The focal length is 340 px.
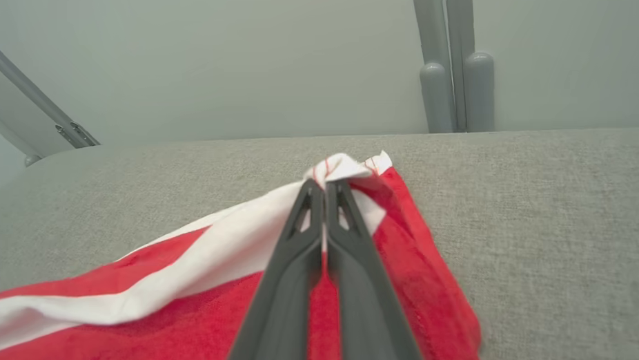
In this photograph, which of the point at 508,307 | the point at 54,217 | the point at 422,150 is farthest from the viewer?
the point at 54,217

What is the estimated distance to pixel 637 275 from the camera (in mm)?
130

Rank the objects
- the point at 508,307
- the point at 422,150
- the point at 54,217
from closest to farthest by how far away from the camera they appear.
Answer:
the point at 508,307, the point at 422,150, the point at 54,217

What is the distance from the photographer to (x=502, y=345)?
0.428ft

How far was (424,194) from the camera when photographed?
19.2 cm

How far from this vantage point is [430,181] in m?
0.197

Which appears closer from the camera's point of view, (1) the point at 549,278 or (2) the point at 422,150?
(1) the point at 549,278

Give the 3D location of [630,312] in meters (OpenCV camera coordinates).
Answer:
(0.112, 0.048, 0.123)

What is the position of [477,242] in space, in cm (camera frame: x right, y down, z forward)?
(7.3, 2.9, 16.1)

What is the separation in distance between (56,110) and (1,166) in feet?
0.547

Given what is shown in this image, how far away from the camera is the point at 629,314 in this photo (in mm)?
123

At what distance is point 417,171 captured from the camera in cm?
20.7

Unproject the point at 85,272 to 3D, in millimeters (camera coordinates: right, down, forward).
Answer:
(-171, 67, 244)

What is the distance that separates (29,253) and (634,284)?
1.359 feet

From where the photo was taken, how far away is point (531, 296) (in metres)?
0.138

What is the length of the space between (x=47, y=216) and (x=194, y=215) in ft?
0.661

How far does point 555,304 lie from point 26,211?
1.562ft

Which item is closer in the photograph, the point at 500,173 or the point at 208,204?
the point at 500,173

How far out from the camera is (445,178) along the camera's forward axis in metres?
0.194

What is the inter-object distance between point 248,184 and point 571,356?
0.662 ft

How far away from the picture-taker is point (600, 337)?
0.399 ft

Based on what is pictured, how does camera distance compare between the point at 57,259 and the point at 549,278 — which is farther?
the point at 57,259

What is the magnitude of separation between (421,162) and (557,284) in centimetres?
9.5
